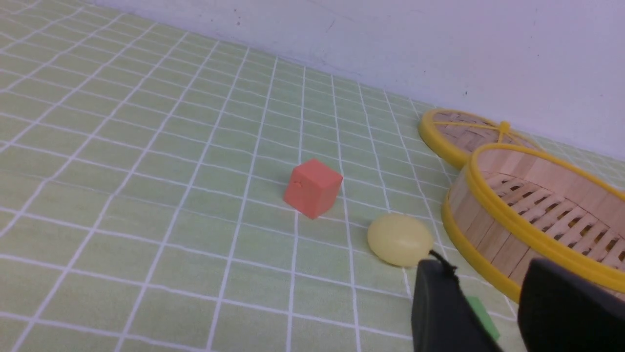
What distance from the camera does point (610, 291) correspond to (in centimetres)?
34.0

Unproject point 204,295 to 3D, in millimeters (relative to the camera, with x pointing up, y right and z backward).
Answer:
(-72, -70, -279)

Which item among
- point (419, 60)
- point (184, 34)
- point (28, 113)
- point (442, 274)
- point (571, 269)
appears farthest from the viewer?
point (419, 60)

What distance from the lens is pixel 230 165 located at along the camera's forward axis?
410 mm

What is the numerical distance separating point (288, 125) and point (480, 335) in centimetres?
45.5

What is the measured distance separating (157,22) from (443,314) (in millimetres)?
694

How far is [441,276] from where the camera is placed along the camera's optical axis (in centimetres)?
10.0

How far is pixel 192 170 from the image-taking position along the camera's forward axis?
0.385 metres

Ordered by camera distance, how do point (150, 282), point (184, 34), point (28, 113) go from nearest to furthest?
point (150, 282)
point (28, 113)
point (184, 34)

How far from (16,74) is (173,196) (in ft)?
0.742

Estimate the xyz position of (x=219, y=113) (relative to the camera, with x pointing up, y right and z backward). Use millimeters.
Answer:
(76, -106, -488)

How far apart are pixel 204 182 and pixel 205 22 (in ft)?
1.315

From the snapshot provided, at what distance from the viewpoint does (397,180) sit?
489 mm

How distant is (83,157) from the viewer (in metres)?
0.356

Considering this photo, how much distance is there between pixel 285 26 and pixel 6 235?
52.2cm

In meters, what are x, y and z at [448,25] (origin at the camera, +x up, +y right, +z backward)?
(0.245, 0.209, -0.694)

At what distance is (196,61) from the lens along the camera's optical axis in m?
0.589

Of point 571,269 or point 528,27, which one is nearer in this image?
point 571,269

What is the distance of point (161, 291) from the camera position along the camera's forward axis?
272 millimetres

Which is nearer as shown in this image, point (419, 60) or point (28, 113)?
point (28, 113)

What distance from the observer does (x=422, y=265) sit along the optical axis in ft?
0.355

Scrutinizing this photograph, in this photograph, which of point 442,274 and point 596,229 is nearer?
point 442,274

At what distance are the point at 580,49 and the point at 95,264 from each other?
76.7cm
